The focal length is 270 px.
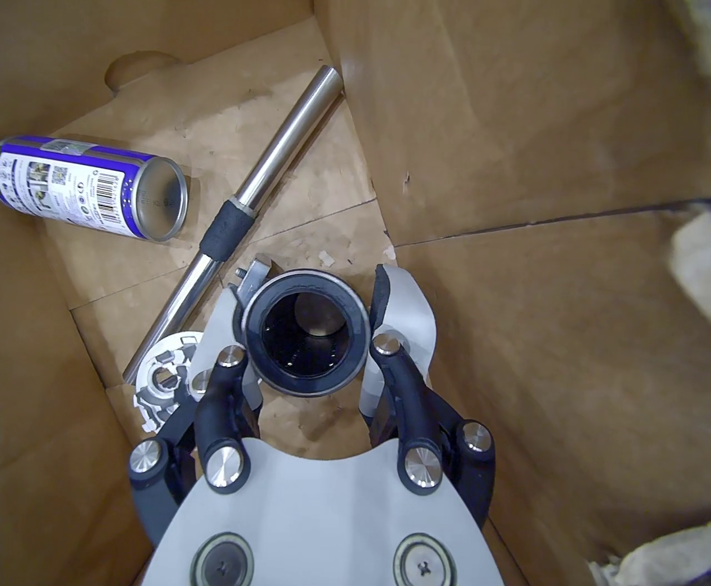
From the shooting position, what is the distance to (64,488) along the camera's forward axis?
13.8 cm

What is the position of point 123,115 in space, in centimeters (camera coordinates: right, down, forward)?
(-13.5, -10.8, 15.6)

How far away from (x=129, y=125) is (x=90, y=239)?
77mm

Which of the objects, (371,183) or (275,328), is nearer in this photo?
(275,328)

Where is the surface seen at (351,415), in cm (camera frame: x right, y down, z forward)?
(0.6, 8.6, 18.0)

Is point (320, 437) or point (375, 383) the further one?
point (320, 437)

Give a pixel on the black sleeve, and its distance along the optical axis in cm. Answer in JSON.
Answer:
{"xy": [304, 383], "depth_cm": 11.0}

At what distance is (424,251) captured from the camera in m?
0.114

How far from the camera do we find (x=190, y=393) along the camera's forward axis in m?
0.081

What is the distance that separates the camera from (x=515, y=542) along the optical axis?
0.103 metres

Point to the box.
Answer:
(500, 166)

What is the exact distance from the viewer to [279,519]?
0.051 meters

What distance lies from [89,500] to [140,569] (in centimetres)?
6.0

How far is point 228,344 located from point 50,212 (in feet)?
0.440

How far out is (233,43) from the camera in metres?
0.147

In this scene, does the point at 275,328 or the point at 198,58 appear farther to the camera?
the point at 198,58

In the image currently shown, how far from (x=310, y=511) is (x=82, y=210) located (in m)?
0.168

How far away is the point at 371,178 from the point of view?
15.8cm

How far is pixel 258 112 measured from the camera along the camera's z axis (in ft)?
0.514
